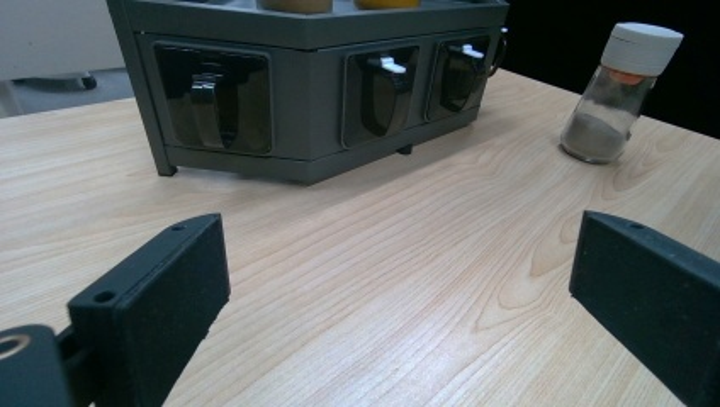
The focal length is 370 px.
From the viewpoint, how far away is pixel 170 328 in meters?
0.069

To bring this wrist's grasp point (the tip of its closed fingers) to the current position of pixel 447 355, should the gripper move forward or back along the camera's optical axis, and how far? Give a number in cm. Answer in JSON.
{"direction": "forward", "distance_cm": 9.5}

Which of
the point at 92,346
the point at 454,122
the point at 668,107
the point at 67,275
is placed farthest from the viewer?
the point at 668,107

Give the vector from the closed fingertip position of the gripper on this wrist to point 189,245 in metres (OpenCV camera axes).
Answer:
(-0.046, 0.002, -0.037)

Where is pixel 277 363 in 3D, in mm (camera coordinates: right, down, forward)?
(-43, 85, 195)

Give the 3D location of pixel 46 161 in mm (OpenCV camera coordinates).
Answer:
(-285, -38, 333)

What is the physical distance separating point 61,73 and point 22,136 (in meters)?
1.225

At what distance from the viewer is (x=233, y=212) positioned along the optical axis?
294 millimetres

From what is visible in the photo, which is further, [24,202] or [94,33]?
[94,33]

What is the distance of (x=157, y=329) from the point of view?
64mm

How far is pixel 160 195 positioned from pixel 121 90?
1.951 meters

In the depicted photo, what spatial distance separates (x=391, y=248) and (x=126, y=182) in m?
0.235

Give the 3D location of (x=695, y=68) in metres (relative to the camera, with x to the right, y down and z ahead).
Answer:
(0.659, -0.264, 0.716)

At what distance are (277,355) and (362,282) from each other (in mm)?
73

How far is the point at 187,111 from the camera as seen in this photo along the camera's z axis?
0.972 feet

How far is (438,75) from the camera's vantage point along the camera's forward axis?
378 mm

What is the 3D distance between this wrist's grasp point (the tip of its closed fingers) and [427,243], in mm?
178

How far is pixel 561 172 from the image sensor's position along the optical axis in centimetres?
39.8

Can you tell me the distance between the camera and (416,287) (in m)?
0.246

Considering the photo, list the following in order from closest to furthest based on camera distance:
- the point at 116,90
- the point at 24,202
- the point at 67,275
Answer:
the point at 67,275 → the point at 24,202 → the point at 116,90

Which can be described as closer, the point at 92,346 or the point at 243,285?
the point at 92,346

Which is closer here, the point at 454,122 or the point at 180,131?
the point at 180,131

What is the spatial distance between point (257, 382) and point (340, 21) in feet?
0.797

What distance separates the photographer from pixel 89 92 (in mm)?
1736

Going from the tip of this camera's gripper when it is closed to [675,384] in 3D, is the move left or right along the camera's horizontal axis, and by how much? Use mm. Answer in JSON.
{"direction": "right", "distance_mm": 52}

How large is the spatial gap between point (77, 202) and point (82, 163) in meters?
0.066

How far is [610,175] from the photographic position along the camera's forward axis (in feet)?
1.322
